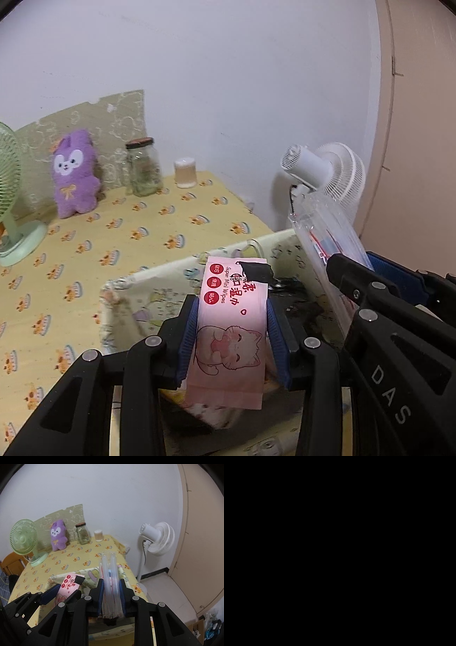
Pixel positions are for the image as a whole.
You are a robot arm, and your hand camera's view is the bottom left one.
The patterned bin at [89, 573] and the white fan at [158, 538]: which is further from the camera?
The white fan.
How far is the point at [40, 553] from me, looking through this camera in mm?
Approximately 489 mm.
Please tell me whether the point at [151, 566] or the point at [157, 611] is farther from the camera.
The point at [151, 566].
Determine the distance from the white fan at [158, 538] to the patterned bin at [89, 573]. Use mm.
Approximately 564 mm.
